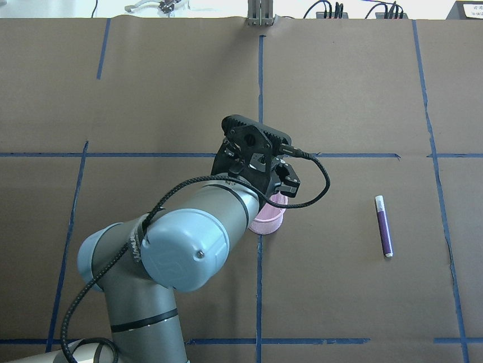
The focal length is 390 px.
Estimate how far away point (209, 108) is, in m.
0.94
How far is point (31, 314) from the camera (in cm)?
76.6
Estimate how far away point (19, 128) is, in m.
0.92
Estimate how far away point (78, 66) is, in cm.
97.9
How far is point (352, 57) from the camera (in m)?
0.99
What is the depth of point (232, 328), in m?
0.76
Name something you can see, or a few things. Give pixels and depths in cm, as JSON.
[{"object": "black power strip", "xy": [327, 13], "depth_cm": 113.3}, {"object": "aluminium frame post", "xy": [260, 12], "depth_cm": 99.3}]
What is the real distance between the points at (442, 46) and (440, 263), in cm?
57.3
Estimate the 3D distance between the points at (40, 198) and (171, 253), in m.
0.64
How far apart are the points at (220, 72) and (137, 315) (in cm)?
71.4
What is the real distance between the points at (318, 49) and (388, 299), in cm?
63.4
